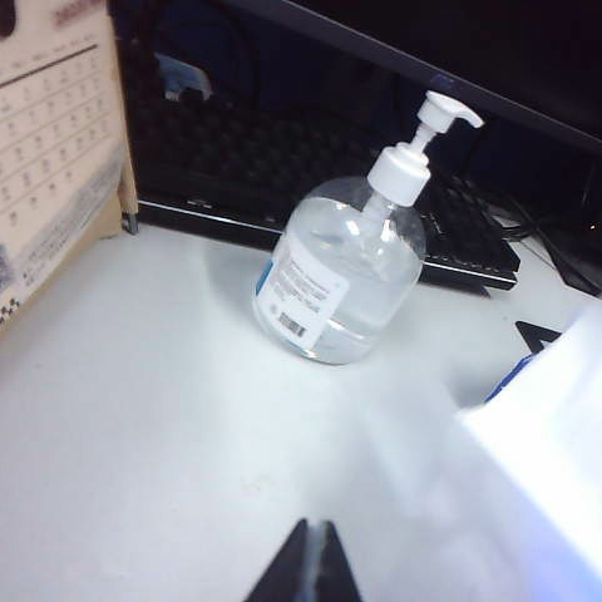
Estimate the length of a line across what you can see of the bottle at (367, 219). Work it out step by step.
Physical span ≈ 16.5 cm
Edge pixels: (301, 356), (430, 92)
Span in the image = sqrt((430 - 301)^2 + (356 - 92)^2) = 294 px
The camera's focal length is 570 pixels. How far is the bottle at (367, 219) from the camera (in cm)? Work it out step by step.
Distance from the camera = focal length * physical span / span in the image = 570 * 16.5 / 294 = 32.0 cm
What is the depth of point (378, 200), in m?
0.313
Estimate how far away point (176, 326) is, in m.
0.315
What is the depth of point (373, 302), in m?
0.329
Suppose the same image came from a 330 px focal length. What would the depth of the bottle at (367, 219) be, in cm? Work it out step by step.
Distance from the camera = focal length * physical span / span in the image = 330 * 16.5 / 294 = 18.5 cm
